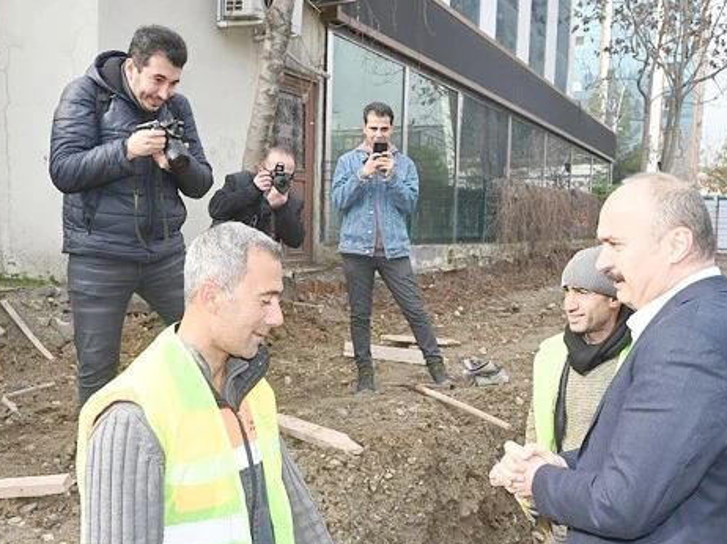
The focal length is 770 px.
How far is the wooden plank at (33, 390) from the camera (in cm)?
541.4
